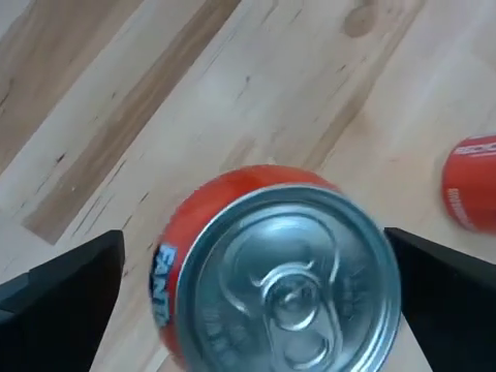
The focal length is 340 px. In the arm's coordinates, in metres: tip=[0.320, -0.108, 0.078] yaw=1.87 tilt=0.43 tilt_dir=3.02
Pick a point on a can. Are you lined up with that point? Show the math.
Can: pixel (495, 172)
Going straight down, the gripper lands at: (252, 247)
Error right in the image ≈ 0.149 m
Error up in the image ≈ 0.031 m
Image right, in the arm's axes = (cos(yaw), sin(yaw)) = (cos(1.87), sin(1.87)) = (-0.295, 0.956)
Image up, in the arm's axes = (-sin(yaw), cos(yaw)) = (-0.956, -0.295)
Move = error right × image right + error up × image up = 0.149 × (-0.295, 0.956) + 0.031 × (-0.956, -0.295) = (-0.074, 0.133) m
New position = tip + move = (0.320, -0.108) + (-0.074, 0.133) = (0.246, 0.025) m
Length of the move = √((-0.074)² + 0.133²) = 0.152 m
Lined up (within 0.02 m)? 0.152 ≥ 0.02, so no
